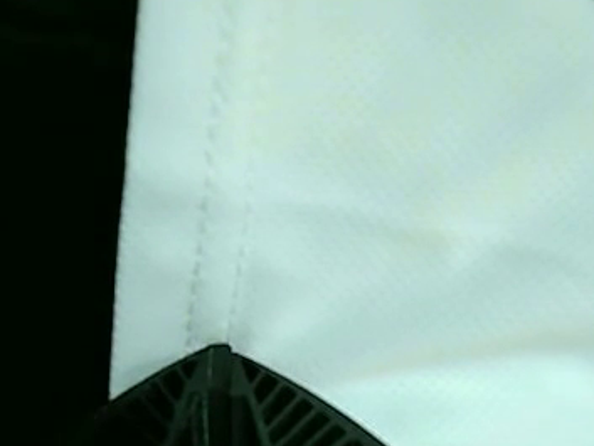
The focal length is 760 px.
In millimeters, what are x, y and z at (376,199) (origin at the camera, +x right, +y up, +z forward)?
(15, 4, 142)

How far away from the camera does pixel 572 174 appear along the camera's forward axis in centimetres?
14.9

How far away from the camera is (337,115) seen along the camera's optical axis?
13.9 centimetres

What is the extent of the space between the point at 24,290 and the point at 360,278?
0.204 feet

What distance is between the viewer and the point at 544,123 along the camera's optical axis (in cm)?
14.7

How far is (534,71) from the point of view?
0.145 m

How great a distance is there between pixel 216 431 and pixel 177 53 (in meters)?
0.064

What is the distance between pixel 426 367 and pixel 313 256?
0.109 feet

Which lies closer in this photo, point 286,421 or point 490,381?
point 286,421

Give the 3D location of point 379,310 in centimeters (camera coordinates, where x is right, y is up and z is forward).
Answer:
(1.6, -1.7, 14.5)

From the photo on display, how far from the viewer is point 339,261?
0.467 feet

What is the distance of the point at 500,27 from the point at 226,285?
0.228 ft

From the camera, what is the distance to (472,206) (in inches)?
5.75

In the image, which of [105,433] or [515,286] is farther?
[515,286]

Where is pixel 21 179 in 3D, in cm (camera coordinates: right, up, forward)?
(-5.0, 0.8, 13.8)

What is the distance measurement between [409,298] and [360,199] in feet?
0.071

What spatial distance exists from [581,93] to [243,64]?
0.065 meters

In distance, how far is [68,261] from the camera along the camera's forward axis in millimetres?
141

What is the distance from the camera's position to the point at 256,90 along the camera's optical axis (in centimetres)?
13.6

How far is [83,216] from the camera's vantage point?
0.140 m

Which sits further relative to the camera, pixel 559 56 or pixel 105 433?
pixel 559 56
